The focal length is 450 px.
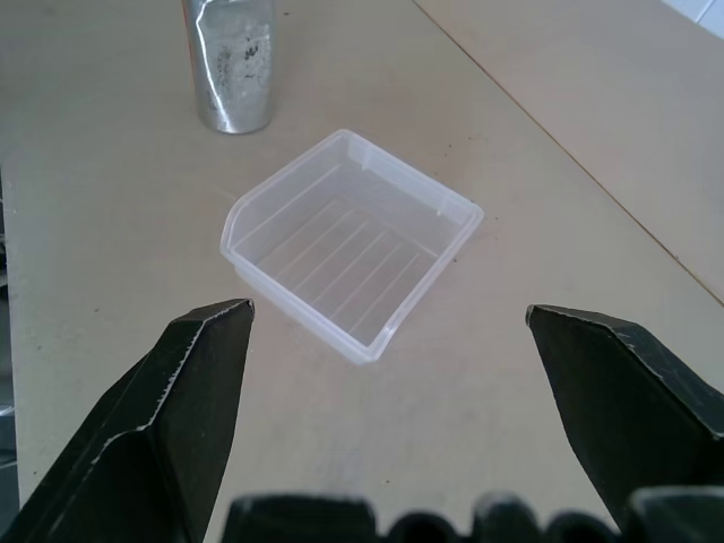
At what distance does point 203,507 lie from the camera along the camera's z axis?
7.2 cm

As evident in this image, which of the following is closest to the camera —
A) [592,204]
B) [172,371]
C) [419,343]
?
[172,371]

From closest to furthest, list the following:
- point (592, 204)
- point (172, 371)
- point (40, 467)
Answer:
point (172, 371), point (40, 467), point (592, 204)

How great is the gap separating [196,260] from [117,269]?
0.139ft

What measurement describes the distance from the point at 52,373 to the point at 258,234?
4.76 inches

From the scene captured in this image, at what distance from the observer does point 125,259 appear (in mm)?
252

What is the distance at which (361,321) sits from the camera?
256mm

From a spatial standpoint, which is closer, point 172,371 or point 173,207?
point 172,371

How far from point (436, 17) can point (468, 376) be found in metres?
0.425

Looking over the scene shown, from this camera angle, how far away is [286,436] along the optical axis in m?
0.213

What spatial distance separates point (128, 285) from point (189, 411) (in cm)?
20.2

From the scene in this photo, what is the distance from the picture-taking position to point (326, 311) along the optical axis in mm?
256

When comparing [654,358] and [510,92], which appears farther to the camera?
[510,92]

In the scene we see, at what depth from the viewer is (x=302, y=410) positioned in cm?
22.2

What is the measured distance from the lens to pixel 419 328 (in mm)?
259

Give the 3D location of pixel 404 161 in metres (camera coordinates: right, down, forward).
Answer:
(0.037, -0.085, 0.347)

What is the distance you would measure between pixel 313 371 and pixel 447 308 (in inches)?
3.59

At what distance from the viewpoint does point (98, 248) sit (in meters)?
0.253

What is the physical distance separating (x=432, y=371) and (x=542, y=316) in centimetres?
15.7

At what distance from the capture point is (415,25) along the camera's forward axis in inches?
18.86

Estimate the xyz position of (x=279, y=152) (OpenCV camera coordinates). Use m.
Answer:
(-0.056, -0.087, 0.330)

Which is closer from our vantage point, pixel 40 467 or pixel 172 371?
pixel 172 371

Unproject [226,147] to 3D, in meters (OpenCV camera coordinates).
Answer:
(-0.093, -0.089, 0.322)
